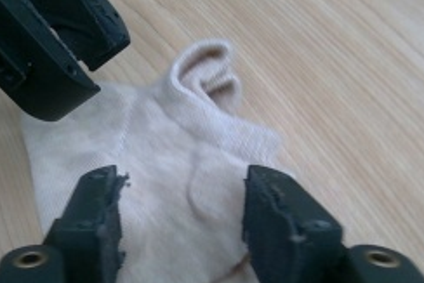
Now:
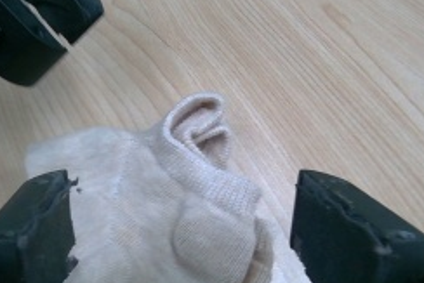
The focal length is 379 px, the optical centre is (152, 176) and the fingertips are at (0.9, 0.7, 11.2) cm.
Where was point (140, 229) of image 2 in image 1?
[151, 184]
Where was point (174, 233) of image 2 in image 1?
[189, 186]
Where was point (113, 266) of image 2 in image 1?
[127, 222]
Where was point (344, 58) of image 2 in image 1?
[346, 11]
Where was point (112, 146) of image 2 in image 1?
[114, 102]
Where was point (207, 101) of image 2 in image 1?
[213, 49]
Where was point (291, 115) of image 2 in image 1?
[294, 69]
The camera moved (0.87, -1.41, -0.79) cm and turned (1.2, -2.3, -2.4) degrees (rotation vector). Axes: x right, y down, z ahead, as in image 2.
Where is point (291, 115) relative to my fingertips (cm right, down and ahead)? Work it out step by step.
Match in image 1: (294, 69)
Lens distortion: small
Without the rotation = (294, 69) rotated by (-1.2, 2.3, 2.4) degrees = (315, 82)
Parallax in y = 82 - 115 = -33 px
Pixels from centre = 82 - 176 = -94 px
Depth = (focal length * move down - pixels from centre * move ahead) / parallax = (379 * (-1.41) - (-94) * (-0.79)) / (-33) = (-534.39 - 74.26) / (-33) = -608.65 / (-33) = 18.4 cm
Right of the camera = (x - centre x) * depth / focal length = (291 - 152) * 18.4 / 379 = 6.7 cm
Down from the camera = (y - centre y) * depth / focal length = (115 - 176) * 18.4 / 379 = -3.0 cm
Offset = (right, down, depth) - fingertips = (6.7, -3.0, 18.4) - (0.9, 0.7, 11.2) = (5.8, -3.7, 7.2) cm
If I closed now, would that point be between the fingertips? no
